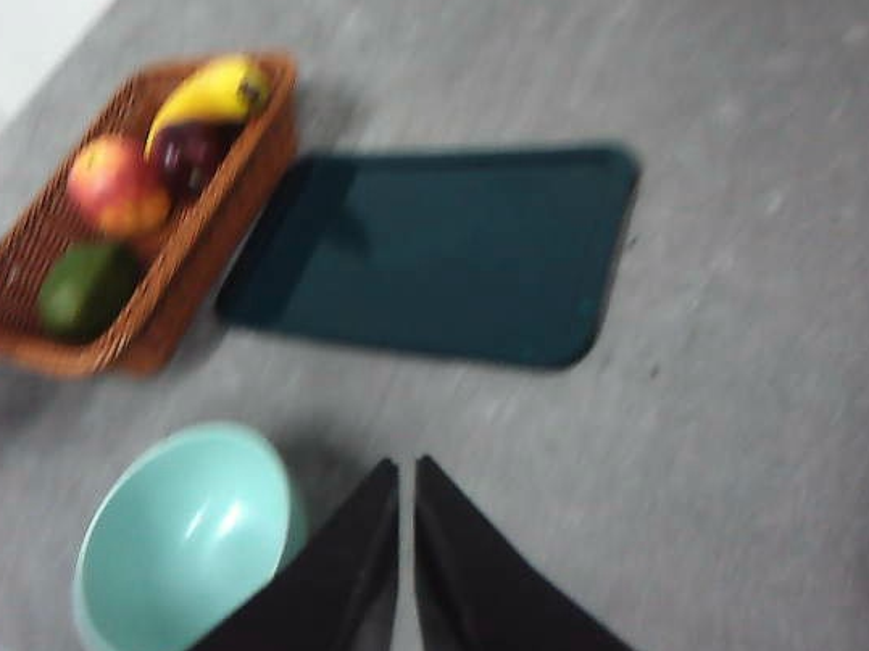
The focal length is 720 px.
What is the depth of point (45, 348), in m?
0.476
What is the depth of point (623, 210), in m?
0.420
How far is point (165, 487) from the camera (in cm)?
39.8
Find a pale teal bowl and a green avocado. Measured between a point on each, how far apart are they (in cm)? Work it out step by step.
Pale teal bowl: at (199, 526), depth ≈ 40.6 cm
Green avocado: at (94, 277), depth ≈ 51.1 cm
Gap across the image ≈ 17.6 cm
Depth gap = 51.1 - 40.6 = 10.5 cm
Distance = sqrt(gap across the image^2 + depth gap^2) = sqrt(17.6^2 + 10.5^2) = 20.5 cm
